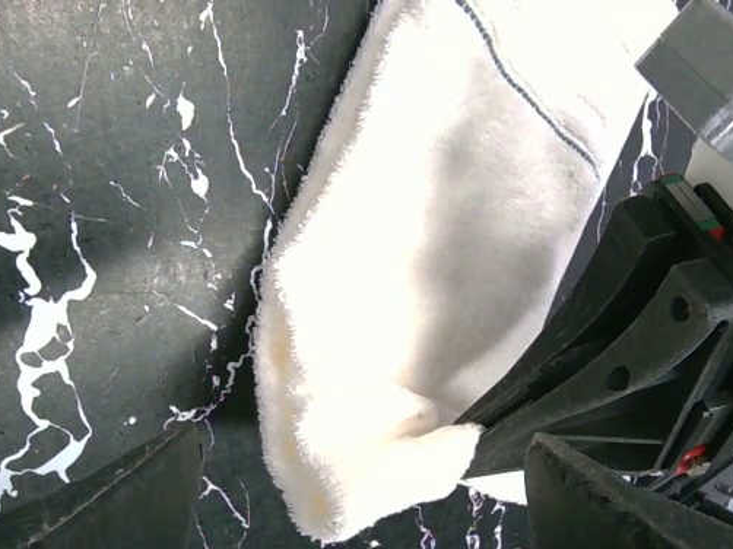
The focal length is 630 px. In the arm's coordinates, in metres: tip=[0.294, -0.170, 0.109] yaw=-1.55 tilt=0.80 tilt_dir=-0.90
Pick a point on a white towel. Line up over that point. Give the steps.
White towel: at (495, 91)
Going straight down, the gripper lands at: (189, 325)
Error right in the image ≈ 0.126 m
Error up in the image ≈ 0.071 m
Image right, in the arm's axes = (cos(yaw), sin(yaw)) = (cos(-1.55), sin(-1.55)) = (0.021, -1.000)
Image up, in the arm's axes = (-sin(yaw), cos(yaw)) = (1.000, 0.021)
Move = error right × image right + error up × image up = 0.126 × (0.021, -1.000) + 0.071 × (1.000, 0.021) = (0.074, -0.125) m
New position = tip + move = (0.294, -0.170) + (0.074, -0.125) = (0.368, -0.295) m
Distance to move = √(0.074² + (-0.125)²) = 0.145 m
Lined up before the move (within 0.02 m)? 0.145 ≥ 0.02, so no
